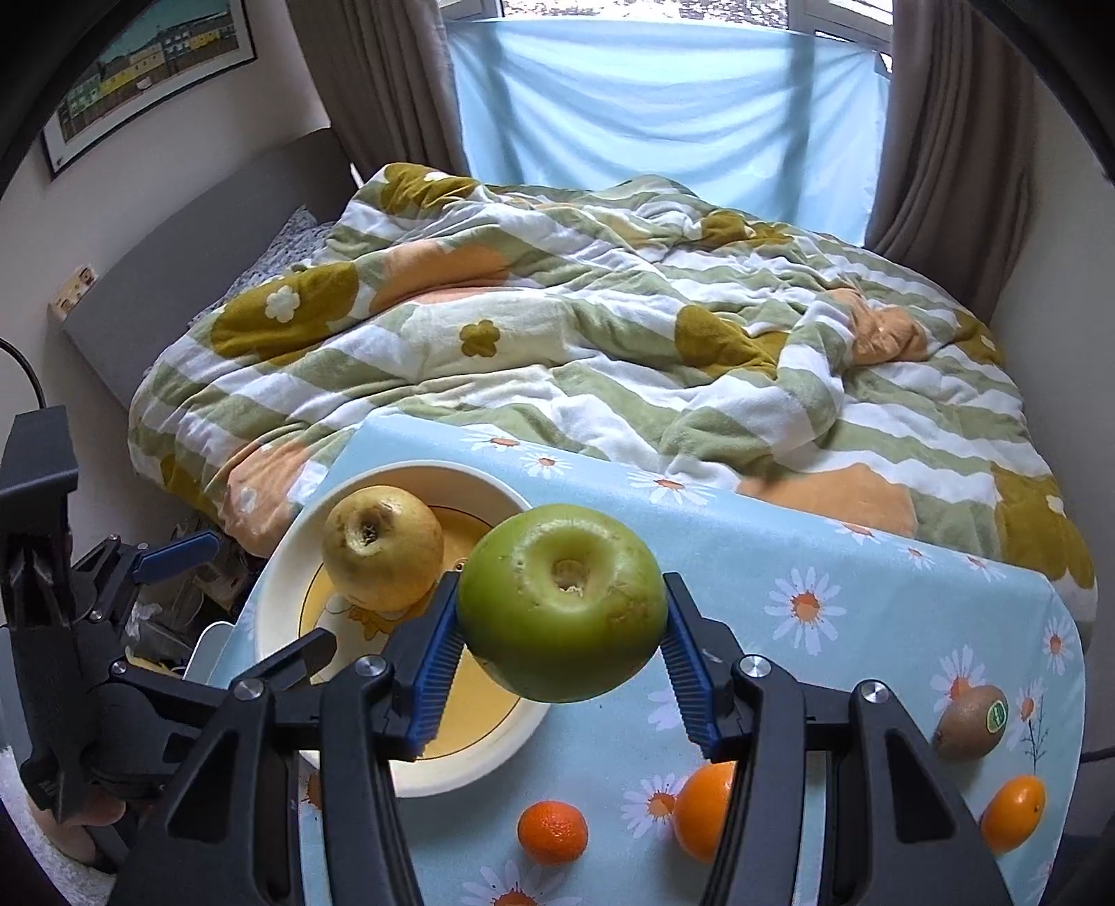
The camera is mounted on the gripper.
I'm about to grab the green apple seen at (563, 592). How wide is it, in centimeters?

Around 4.7 centimeters, I'd say.

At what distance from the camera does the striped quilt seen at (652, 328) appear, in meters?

0.594 meters, roughly.

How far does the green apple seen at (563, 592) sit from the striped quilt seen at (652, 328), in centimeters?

57.7 centimeters or so.

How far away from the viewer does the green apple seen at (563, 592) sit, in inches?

The depth is 3.5 inches.

